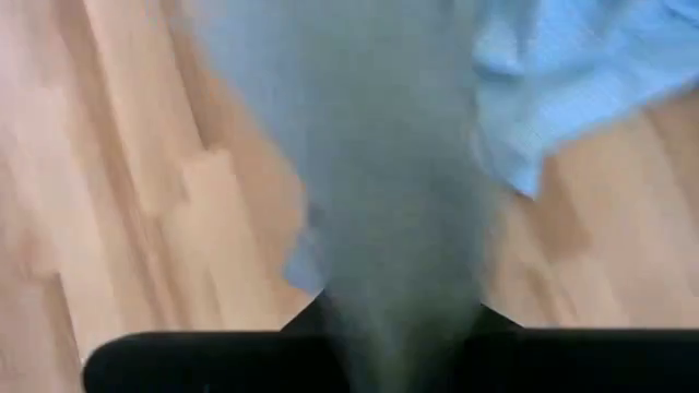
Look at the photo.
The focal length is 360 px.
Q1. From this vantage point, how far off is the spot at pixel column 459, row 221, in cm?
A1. roughly 24.0 centimeters

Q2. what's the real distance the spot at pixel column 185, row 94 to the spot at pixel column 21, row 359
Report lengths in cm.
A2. roughly 26.4 centimeters

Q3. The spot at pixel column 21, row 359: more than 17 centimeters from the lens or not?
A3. yes

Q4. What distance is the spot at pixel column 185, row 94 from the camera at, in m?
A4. roughly 0.287 meters

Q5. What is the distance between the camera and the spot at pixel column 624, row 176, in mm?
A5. roughly 226 millimeters

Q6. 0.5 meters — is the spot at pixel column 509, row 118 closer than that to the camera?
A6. yes

